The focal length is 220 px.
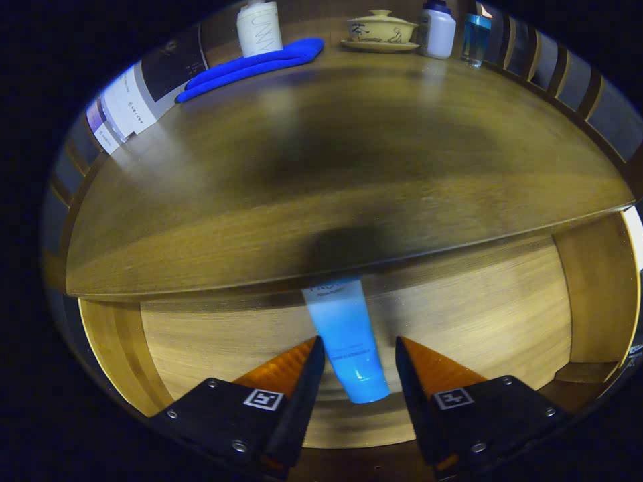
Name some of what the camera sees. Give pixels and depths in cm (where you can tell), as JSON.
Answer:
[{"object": "blue tube", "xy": [345, 338], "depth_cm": 12.3}, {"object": "open drawer", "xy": [493, 314], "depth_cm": 13.0}, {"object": "saucer", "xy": [379, 47]}, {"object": "counter", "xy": [339, 174], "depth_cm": 18.6}]

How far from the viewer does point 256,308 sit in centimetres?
16.8

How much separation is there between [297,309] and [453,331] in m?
0.124

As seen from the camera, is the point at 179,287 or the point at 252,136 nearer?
the point at 179,287

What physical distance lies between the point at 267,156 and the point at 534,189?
28.4cm

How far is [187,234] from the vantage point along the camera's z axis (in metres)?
0.208

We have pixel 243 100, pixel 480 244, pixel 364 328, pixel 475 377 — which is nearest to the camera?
pixel 475 377

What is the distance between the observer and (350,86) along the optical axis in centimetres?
22.1

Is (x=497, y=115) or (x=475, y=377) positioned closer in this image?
(x=475, y=377)

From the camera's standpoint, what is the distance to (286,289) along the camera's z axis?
0.551ft

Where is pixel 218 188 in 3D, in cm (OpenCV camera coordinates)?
(-11.4, -6.5, 21.3)

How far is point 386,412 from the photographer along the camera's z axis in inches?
4.73

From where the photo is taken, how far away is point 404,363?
108mm

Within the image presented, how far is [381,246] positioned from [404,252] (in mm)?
19

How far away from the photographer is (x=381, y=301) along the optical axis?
15.2cm

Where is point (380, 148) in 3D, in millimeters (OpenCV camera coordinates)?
(52, -100, 184)

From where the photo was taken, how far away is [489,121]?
0.168 meters
